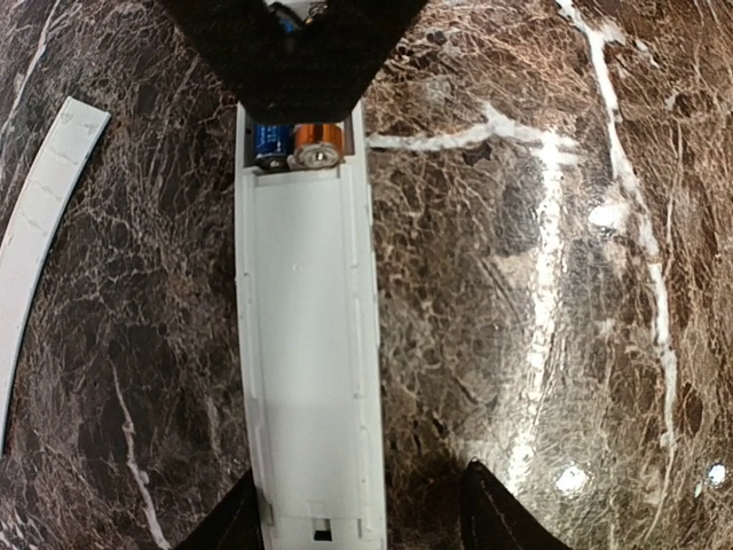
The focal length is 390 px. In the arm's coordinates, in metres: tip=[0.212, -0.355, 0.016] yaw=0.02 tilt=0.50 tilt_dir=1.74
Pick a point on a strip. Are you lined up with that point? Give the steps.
Strip: at (77, 126)
Going straight down, the gripper lands at: (366, 484)
Offset right in the picture ≈ -0.101 m
Offset up in the picture ≈ 0.111 m
Picture right, in the arm's axes = (cos(yaw), sin(yaw)) = (cos(0.02), sin(0.02)) = (1.000, 0.020)
Picture up, in the arm's axes = (-sin(yaw), cos(yaw)) = (-0.020, 1.000)
Move = offset right · picture right + offset up · picture up = -0.101 · (1.000, 0.020) + 0.111 · (-0.020, 1.000) = (-0.103, 0.109) m
Target = tip + move = (0.212, -0.355) + (-0.103, 0.109) = (0.109, -0.246) m
Distance to move = √((-0.103)² + 0.109²) = 0.150 m
Lined up (within 0.02 m)? 0.150 ≥ 0.02, so no
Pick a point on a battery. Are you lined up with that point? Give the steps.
Battery: at (318, 142)
Going straight down, the gripper lands at: (366, 484)
Offset right in the picture ≈ -0.005 m
Offset up in the picture ≈ 0.079 m
Picture right, in the arm's axes = (cos(yaw), sin(yaw)) = (cos(0.02), sin(0.02)) = (1.000, 0.020)
Picture up, in the arm's axes = (-sin(yaw), cos(yaw)) = (-0.020, 1.000)
Move = offset right · picture right + offset up · picture up = -0.005 · (1.000, 0.020) + 0.079 · (-0.020, 1.000) = (-0.007, 0.079) m
Target = tip + move = (0.212, -0.355) + (-0.007, 0.079) = (0.205, -0.276) m
Distance to move = √((-0.007)² + 0.079²) = 0.079 m
Lined up (within 0.02 m)? 0.079 ≥ 0.02, so no
